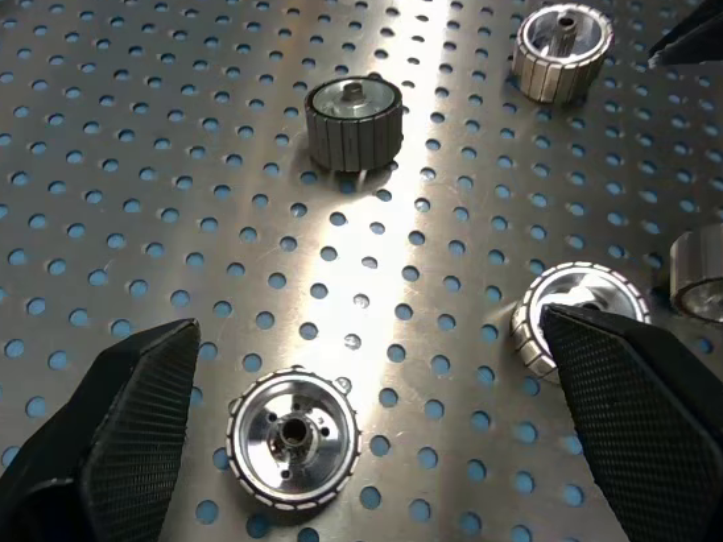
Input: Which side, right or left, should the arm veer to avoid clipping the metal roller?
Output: Left.
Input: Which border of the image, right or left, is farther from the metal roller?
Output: Left.
